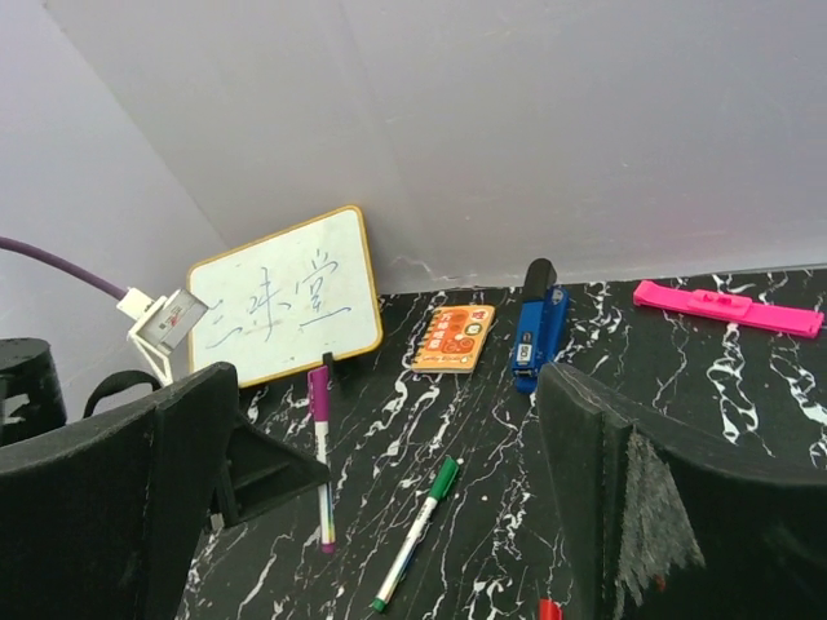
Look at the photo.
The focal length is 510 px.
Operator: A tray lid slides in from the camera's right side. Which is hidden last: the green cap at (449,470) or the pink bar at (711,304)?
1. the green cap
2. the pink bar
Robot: 1. the green cap
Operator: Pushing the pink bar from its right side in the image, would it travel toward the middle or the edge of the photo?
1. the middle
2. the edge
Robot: 1. the middle
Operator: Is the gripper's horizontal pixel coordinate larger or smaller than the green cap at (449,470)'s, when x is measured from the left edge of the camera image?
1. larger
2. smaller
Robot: 2. smaller
